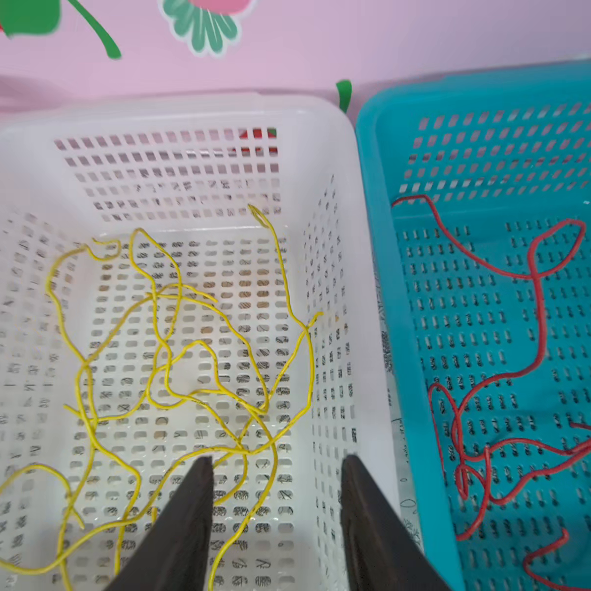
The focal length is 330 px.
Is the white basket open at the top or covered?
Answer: Open at the top
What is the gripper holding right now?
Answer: Nothing that can be seen
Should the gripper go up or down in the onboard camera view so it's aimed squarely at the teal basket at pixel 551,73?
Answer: Up.
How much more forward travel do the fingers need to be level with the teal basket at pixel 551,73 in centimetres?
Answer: 19.3 centimeters.
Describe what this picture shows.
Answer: A dark gripper is over a white plastic basket with yellow branching strands in it, next to a teal basket with red strands, on a pink surface with a floral pattern.
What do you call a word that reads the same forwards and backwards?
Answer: It is called a palindrome.
